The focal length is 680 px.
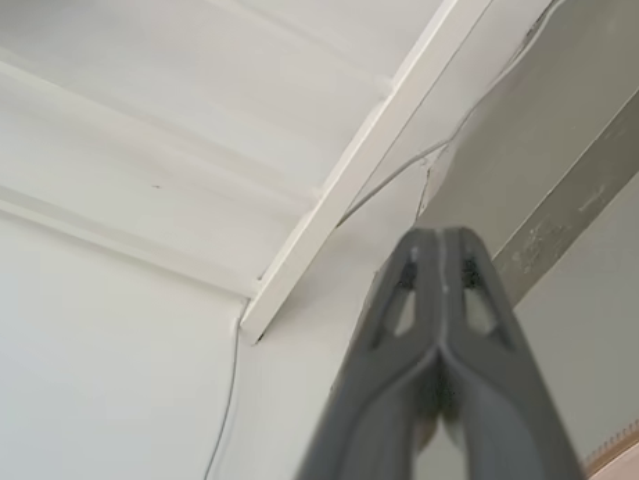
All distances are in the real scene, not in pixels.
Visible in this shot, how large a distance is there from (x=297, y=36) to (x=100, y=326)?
51.0 cm

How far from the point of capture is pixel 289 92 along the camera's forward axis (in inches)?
43.21

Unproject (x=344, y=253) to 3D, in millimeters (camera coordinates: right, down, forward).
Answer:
(46, 23, 1158)

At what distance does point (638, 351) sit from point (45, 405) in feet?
2.566

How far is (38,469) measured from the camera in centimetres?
99.7

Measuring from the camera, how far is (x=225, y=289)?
1.049m

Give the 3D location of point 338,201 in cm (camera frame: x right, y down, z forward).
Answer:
(2.9, -5.2, 94.1)

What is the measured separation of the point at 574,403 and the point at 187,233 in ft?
2.055

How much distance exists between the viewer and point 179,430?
1.060 m

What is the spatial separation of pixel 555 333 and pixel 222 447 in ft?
1.834

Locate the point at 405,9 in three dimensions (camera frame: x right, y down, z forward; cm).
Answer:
(13.5, -36.0, 103.0)

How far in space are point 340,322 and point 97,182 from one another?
43.7 centimetres

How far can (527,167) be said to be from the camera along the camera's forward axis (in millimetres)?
829

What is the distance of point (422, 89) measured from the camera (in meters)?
0.834

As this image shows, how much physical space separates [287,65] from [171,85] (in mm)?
184

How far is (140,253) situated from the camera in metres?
1.002

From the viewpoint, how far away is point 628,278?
2.267 feet

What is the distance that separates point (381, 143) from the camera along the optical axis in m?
0.884
